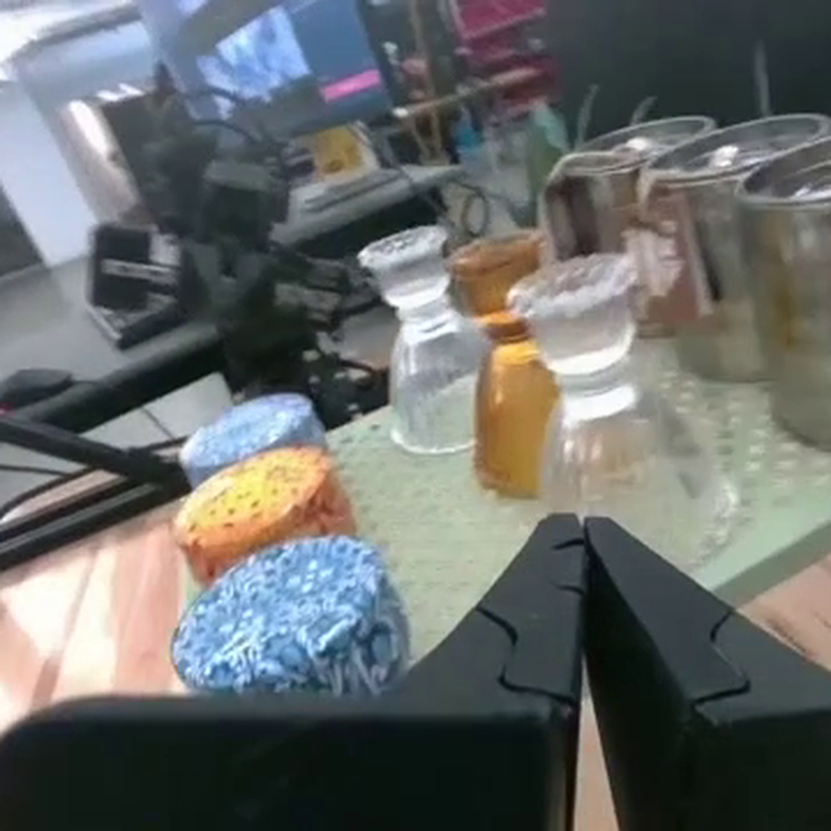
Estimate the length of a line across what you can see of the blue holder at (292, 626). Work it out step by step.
Real size: about 6.3 cm
Opposite edges: (185, 615), (402, 615)
Apparent size = 402 - 185 = 217 px
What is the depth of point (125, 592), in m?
0.616
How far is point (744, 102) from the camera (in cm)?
214.4
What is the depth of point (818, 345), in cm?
24.8
